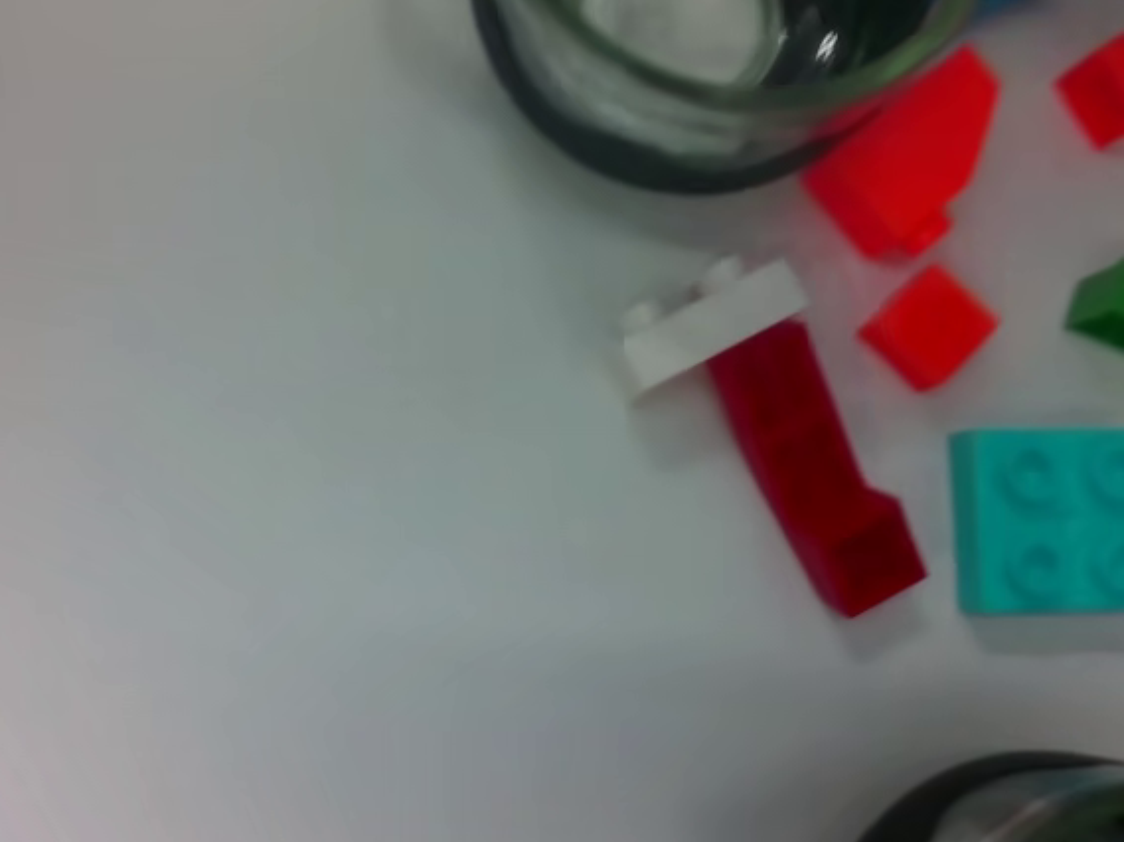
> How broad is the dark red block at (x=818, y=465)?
16 mm
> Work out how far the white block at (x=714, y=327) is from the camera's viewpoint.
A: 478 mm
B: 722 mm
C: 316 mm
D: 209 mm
D
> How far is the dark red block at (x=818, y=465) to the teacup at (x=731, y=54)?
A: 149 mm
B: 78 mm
B
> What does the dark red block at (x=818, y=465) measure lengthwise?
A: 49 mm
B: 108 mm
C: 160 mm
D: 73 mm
A
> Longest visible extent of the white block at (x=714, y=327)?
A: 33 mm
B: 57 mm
A
